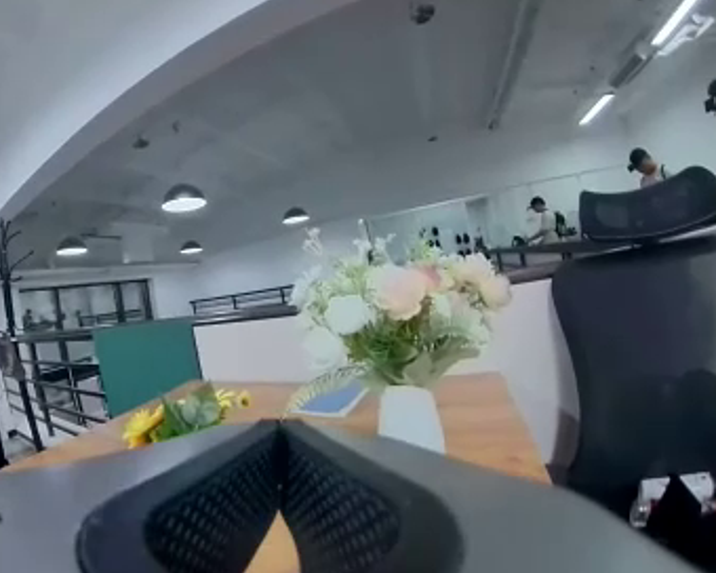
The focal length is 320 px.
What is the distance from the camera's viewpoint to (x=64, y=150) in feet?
4.34

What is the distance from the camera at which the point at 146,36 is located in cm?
106.5

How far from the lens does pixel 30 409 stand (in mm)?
1203

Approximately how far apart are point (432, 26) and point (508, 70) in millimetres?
1473

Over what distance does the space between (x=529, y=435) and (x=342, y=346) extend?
17.74 inches

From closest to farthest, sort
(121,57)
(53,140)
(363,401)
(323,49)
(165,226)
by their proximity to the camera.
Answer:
1. (363,401)
2. (121,57)
3. (53,140)
4. (323,49)
5. (165,226)

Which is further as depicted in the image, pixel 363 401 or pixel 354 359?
pixel 363 401

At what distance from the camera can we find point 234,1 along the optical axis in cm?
94.0

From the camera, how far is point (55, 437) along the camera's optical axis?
1.69m

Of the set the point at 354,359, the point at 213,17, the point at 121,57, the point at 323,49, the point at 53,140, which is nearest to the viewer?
the point at 354,359

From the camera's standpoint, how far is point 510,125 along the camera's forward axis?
4.96m

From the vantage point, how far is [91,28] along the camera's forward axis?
1.18 m

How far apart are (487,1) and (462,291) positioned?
12.493 feet

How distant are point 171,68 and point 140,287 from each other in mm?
4516

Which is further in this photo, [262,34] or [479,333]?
[262,34]

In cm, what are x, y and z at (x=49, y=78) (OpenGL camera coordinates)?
(-214.9, 152.9, -132.6)

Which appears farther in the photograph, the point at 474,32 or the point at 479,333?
the point at 474,32

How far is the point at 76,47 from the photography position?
48.18 inches

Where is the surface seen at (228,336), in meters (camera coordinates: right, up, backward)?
(-0.423, -0.170, -0.988)

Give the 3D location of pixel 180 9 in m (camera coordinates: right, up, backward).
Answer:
(-0.752, 1.298, -1.007)

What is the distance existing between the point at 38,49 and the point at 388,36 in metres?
3.38

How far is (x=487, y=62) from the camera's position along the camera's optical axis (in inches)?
142.98

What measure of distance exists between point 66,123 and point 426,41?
3594mm
